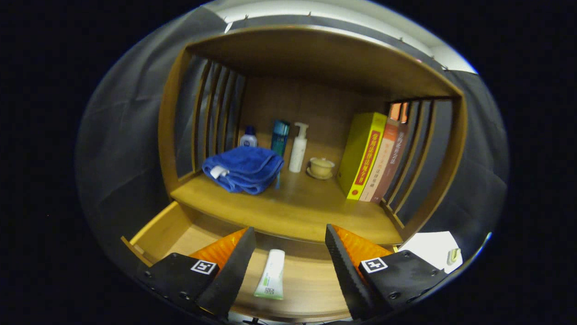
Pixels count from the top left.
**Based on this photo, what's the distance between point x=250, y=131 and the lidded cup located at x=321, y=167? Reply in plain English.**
The distance of point x=250, y=131 from the lidded cup located at x=321, y=167 is about 31.0 cm.

